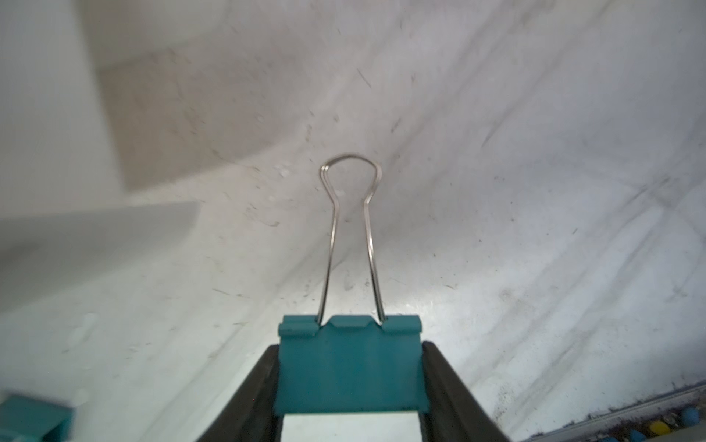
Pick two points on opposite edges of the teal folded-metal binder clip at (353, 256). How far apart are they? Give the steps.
Real size ≈ 12.4 cm
Edge pixels: (353, 153), (353, 411)
Size in the image = 411 − 153 = 258 px
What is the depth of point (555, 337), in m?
0.155
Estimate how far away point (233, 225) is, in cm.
16.5
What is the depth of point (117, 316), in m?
0.174
